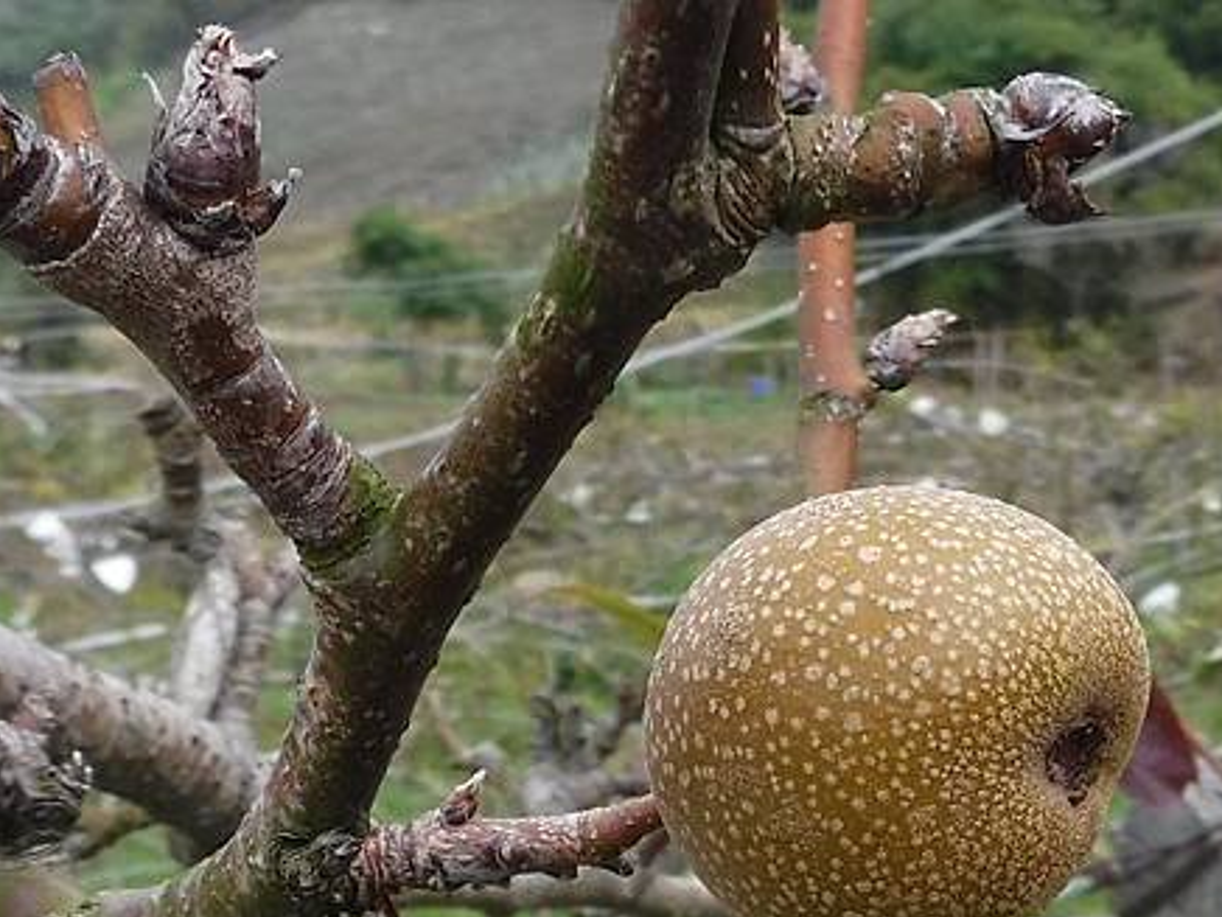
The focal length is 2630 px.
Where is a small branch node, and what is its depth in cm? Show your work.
Position in the image: (1052, 141)
Edge pixels: (1049, 74), (1052, 222)
Apparent size = √((1052 − 1049)² + (222 − 74)²) = 148 px
Actual size ≈ 1.5 cm
Distance from the camera = focal length × actual size / apparent size = 2630 × 1.5 / 148 = 26.7 cm
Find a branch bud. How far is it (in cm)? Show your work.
Position in the image: (214, 150)
Edge pixels: (214, 248), (217, 26)
Apparent size = √((217 − 214)² + (248 − 26)²) = 222 px
Actual size ≈ 2.2 cm
Distance from the camera = focal length × actual size / apparent size = 2630 × 2.2 / 222 = 26.1 cm
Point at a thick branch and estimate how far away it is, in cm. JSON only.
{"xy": [505, 430], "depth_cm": 27.0}
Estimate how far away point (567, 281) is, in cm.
25.7
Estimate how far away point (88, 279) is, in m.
0.260
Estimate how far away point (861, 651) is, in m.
0.337
